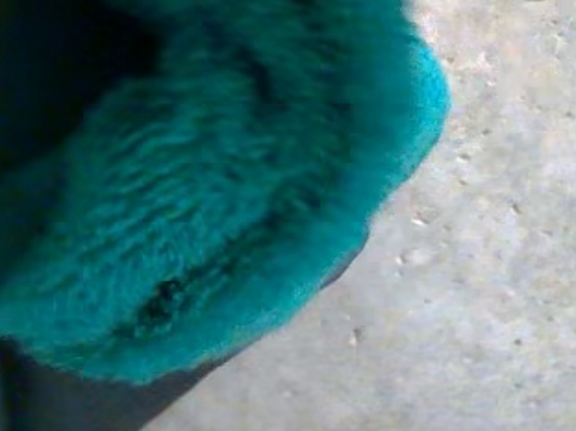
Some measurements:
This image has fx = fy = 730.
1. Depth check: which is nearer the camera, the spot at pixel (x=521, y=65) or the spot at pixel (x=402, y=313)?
the spot at pixel (x=521, y=65)
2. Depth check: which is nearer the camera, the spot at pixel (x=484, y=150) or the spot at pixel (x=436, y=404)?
the spot at pixel (x=484, y=150)
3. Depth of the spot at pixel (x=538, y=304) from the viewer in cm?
56.4 centimetres
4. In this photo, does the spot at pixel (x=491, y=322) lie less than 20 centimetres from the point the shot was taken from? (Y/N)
N
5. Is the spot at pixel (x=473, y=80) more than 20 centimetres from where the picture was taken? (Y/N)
Y
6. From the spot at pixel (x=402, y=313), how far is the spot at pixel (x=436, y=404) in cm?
8.8 centimetres
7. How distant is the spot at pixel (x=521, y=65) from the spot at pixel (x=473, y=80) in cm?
3.5 centimetres
